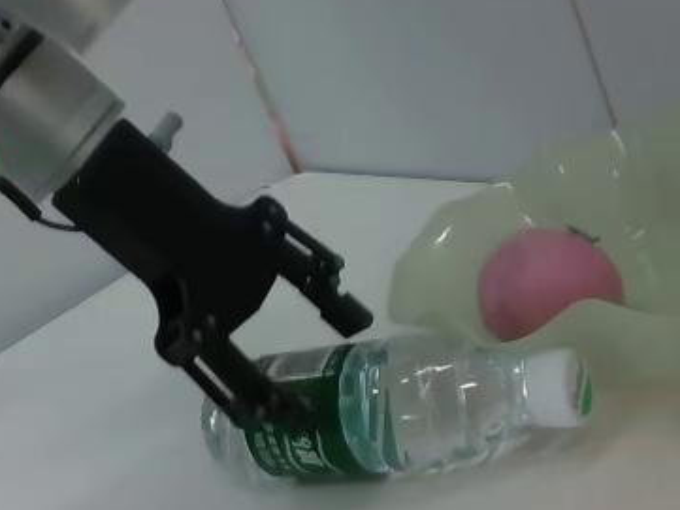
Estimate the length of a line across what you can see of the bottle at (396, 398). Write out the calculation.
True size ~ 6.0 cm
Edge pixels: (393, 340), (401, 475)
Size in the image = sqrt((401 - 393)**2 + (475 - 340)**2) = 135 px
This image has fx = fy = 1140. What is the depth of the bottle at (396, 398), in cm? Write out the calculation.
Depth = focal length * true size / size in the image = 1140 * 6.0 / 135 = 50.7 cm
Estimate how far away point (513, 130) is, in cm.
74.5
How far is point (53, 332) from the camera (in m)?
0.916
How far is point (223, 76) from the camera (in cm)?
99.0
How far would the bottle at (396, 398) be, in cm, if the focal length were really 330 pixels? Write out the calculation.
Depth = focal length * true size / size in the image = 330 * 6.0 / 135 = 14.7 cm
